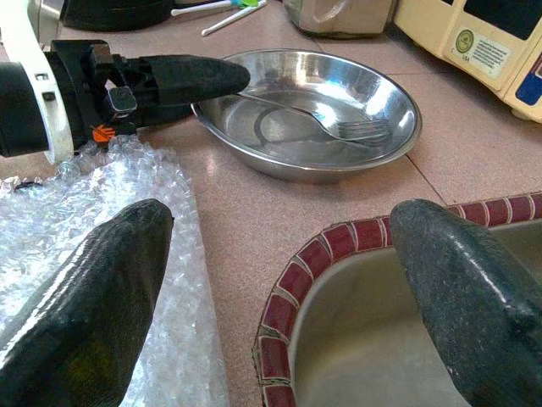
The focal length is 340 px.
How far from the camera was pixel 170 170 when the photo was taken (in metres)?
0.17

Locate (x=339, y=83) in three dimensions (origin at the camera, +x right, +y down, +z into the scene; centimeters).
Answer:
(6.3, -10.1, 29.4)

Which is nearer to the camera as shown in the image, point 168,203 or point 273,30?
point 168,203

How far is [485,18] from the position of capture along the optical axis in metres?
0.28

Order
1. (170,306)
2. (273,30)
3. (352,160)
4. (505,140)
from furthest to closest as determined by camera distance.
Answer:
(273,30) → (505,140) → (352,160) → (170,306)

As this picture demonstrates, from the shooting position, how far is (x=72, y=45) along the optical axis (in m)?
0.18

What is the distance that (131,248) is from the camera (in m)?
0.07

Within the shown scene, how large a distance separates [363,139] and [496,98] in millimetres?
170

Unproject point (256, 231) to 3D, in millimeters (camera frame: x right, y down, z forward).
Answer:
(-7, 19, 195)

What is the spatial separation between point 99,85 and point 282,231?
0.13 m

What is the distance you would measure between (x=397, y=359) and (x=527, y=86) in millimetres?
245

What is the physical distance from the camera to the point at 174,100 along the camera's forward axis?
20.3 cm

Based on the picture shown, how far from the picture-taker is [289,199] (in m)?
0.21

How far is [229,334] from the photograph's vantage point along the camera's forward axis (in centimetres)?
15.1

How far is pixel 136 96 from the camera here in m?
0.19

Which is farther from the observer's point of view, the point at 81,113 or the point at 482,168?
the point at 482,168

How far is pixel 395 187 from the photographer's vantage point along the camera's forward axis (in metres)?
0.23

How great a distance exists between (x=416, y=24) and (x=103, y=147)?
13.49 inches

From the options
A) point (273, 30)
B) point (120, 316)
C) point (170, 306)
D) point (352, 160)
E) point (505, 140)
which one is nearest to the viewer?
point (120, 316)

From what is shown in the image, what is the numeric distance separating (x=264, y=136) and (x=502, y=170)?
18.1cm

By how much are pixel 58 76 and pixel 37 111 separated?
0.85 inches

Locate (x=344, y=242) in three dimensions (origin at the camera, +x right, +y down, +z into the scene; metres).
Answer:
(0.045, 0.026, 0.196)

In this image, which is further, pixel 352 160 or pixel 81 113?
pixel 352 160
